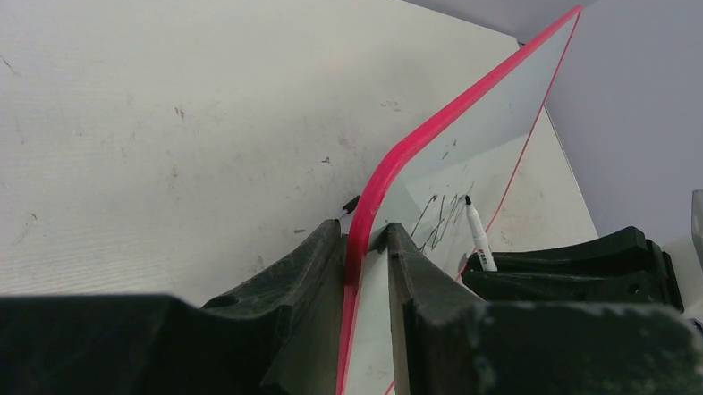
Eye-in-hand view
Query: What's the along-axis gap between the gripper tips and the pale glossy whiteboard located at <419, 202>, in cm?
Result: 2.0 cm
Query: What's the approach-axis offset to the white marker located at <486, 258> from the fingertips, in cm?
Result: 6.5 cm
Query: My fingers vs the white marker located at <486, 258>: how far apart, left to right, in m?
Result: 0.088 m to the right
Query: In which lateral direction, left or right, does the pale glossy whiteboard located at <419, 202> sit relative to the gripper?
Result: Right
